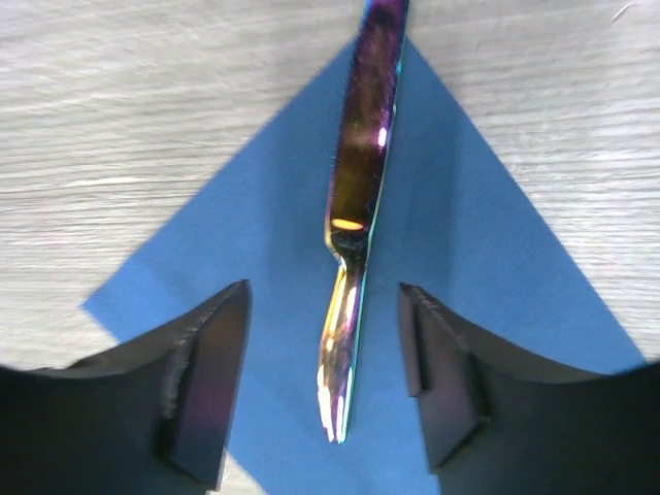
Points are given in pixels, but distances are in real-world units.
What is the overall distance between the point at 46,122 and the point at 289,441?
0.633 feet

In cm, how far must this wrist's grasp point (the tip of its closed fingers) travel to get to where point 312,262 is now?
2.7

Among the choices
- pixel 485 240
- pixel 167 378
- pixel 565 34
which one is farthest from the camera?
pixel 485 240

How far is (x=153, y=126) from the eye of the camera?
0.554 feet

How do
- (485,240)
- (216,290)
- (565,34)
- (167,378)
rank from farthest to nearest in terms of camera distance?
(216,290), (485,240), (565,34), (167,378)

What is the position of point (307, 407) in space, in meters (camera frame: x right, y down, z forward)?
(-0.012, 0.080, 0.200)

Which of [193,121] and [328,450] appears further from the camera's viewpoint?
[328,450]

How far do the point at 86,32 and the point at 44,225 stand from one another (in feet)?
0.313

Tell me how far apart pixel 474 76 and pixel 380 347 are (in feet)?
0.376

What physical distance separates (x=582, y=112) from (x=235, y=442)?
222mm

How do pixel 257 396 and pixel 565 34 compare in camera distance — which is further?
pixel 257 396

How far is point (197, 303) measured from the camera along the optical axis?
194 mm

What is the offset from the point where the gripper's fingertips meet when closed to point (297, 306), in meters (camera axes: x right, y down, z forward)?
(-0.013, 0.009, 0.033)

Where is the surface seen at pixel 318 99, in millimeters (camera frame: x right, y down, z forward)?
(-5, -55, 150)

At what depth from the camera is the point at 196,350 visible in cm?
9.6

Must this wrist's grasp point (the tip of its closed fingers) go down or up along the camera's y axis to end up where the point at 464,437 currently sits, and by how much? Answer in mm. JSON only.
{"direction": "down", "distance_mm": 22}

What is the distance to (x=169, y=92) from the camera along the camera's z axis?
6.38 inches

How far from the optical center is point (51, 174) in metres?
0.188

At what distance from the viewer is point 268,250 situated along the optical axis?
0.577ft

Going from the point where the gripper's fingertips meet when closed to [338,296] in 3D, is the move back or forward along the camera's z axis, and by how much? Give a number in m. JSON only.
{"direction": "forward", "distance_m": 0.020}

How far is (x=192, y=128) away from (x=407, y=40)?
9.1 centimetres

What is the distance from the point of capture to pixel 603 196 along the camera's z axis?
14.0 cm

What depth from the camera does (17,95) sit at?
17.8 centimetres

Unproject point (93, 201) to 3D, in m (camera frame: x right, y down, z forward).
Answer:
(-0.112, -0.021, 0.188)

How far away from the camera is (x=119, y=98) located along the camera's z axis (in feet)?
0.551

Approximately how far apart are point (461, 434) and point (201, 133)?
0.143 metres
